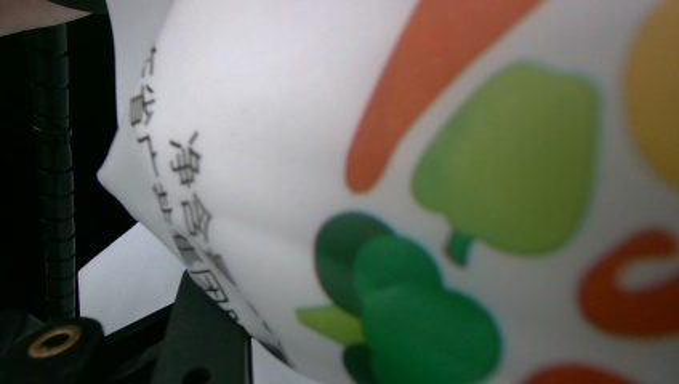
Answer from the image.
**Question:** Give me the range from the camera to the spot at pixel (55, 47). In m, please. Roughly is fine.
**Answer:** 0.11 metres from the camera.

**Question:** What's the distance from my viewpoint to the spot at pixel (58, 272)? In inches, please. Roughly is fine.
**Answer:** It's about 5 inches away.

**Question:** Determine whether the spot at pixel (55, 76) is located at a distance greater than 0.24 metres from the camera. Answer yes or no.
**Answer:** No

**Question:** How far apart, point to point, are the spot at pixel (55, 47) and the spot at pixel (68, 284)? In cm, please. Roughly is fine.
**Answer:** Roughly 9 centimetres.

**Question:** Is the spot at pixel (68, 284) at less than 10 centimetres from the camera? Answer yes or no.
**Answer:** No

